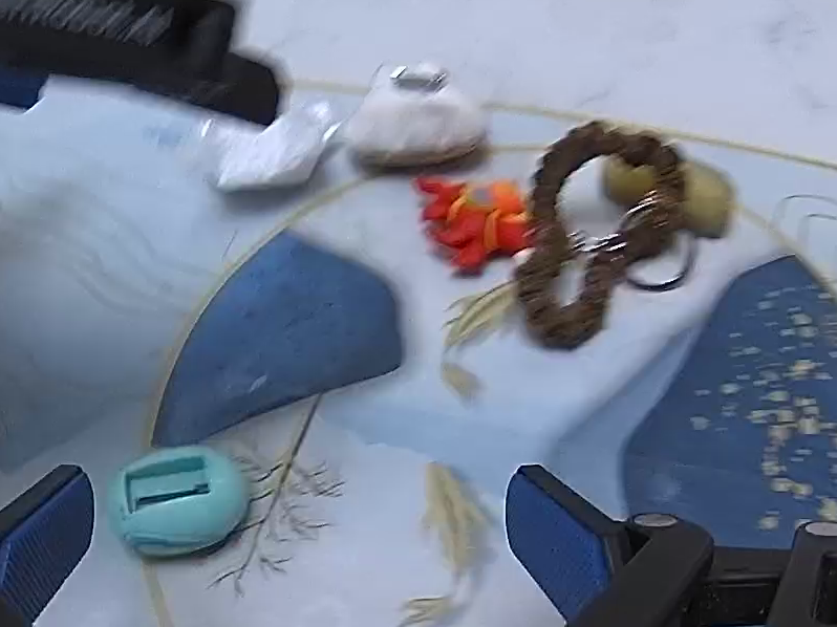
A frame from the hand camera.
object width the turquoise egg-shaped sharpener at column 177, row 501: 4 cm
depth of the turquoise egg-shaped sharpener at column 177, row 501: 21 cm
